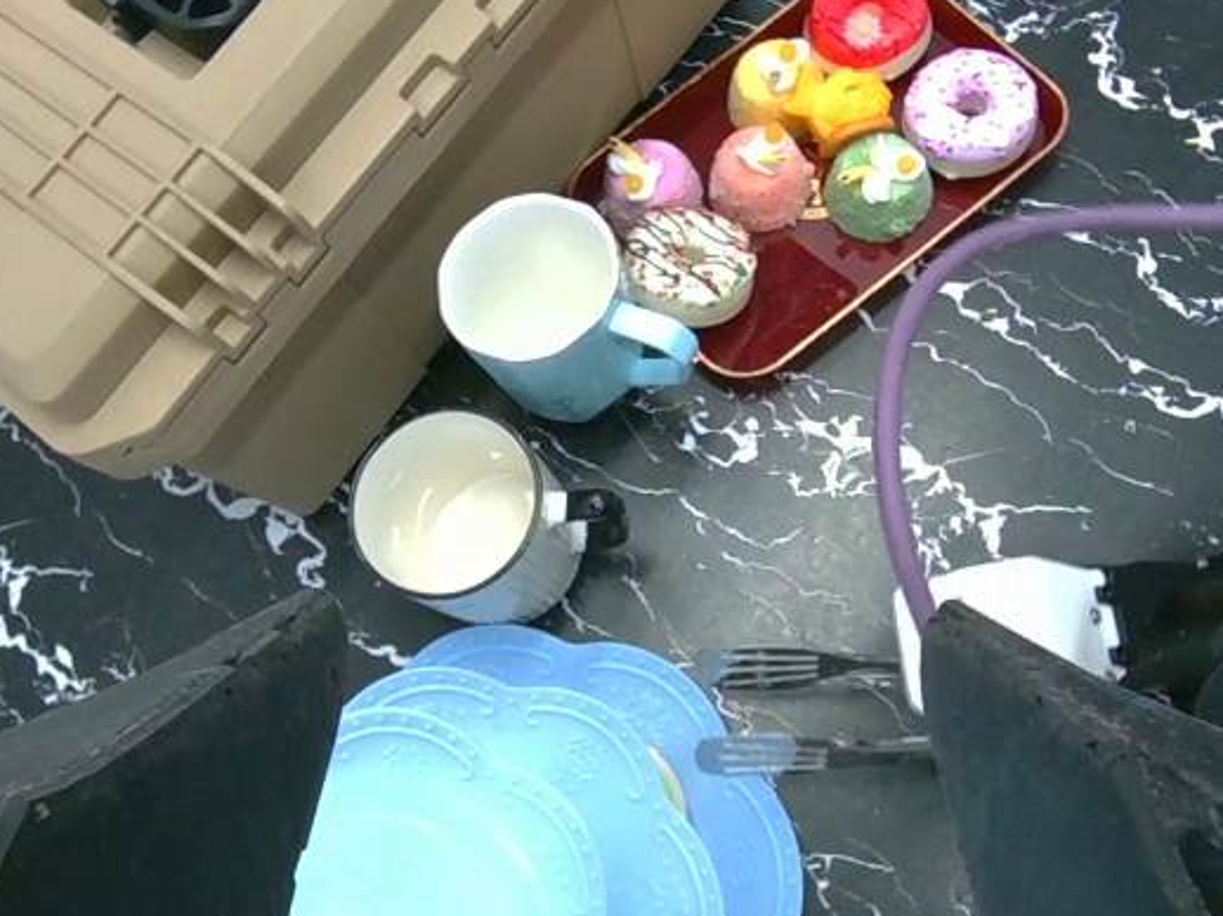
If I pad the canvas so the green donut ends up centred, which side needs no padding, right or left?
left
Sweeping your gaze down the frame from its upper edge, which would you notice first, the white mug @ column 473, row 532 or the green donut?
the green donut
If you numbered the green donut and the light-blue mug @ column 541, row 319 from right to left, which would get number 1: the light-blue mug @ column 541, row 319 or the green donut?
the green donut
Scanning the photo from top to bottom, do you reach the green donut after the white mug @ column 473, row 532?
no
